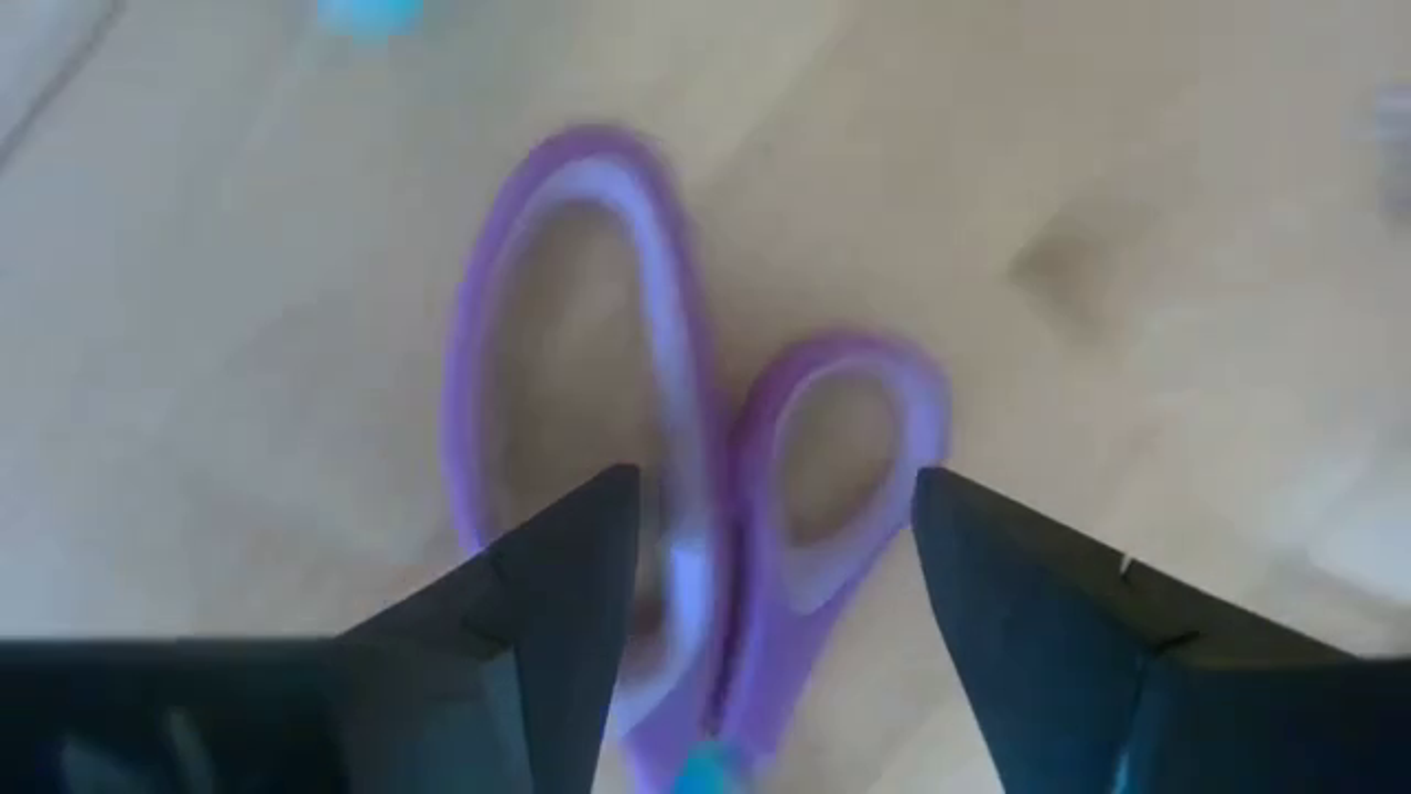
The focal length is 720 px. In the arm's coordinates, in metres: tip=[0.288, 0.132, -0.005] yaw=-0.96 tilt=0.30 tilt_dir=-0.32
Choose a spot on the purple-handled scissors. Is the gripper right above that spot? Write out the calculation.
Purple-handled scissors: at (660, 442)
Spot straight below the gripper: (770, 519)
Error right in the image ≈ -0.017 m
Error up in the image ≈ 0.013 m
Image right, in the arm's axes = (cos(yaw), sin(yaw)) = (cos(-0.96), sin(-0.96)) = (0.574, -0.819)
Image up, in the arm's axes = (-sin(yaw), cos(yaw)) = (0.819, 0.574)
Move = error right × image right + error up × image up = -0.017 × (0.574, -0.819) + 0.013 × (0.819, 0.574) = (0.001, 0.021) m
New position = tip + move = (0.288, 0.132) + (0.001, 0.021) = (0.289, 0.153) m
Distance to move = √(0.001² + 0.021²) = 0.021 m
Lined up (within 0.02 m)? 0.021 ≥ 0.02, so no
